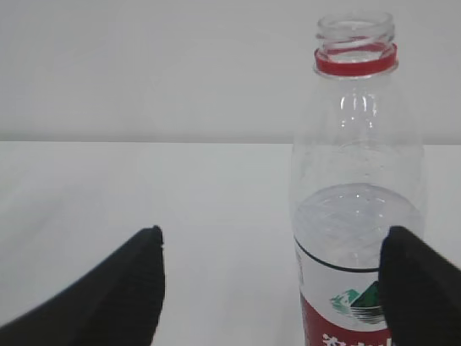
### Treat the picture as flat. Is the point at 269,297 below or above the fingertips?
below

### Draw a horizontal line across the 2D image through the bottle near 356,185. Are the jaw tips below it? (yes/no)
yes

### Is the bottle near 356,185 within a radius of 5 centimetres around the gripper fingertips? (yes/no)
no

